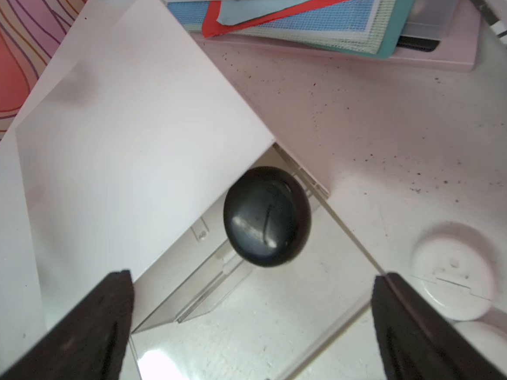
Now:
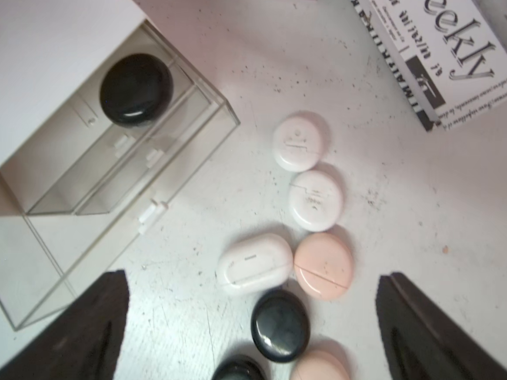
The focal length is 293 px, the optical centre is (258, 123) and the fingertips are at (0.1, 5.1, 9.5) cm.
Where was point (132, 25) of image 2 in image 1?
[260, 147]
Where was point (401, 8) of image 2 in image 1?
out of view
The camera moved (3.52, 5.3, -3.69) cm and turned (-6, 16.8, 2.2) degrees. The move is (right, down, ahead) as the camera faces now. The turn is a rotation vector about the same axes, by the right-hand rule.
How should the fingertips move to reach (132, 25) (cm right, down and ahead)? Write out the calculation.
Same point in image 1: (260, 147)
Lens distortion: small, but non-square pixels can throw off triangulation
Depth by eye ≈ 17.4 cm
Right of the camera ≈ -7.5 cm
Down from the camera ≈ -5.5 cm
From the fingertips = (right, down, depth) - fingertips = (-7.5, -5.5, 17.4) - (0.1, 5.1, 9.5) = (-7.6, -10.6, 7.9) cm
Between the fingers? no
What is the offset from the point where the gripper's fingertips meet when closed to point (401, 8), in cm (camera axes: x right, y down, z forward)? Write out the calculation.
Same point in image 1: out of view, so can't triangulate
Depth by eye ≈ 25.0 cm
Right of the camera ≈ 12.3 cm
Down from the camera ≈ -9.2 cm
From the fingertips = (right, down, depth) - fingertips = (12.3, -9.2, 25.0) - (0.1, 5.1, 9.5) = (12.2, -14.3, 15.5) cm
Between the fingers? no
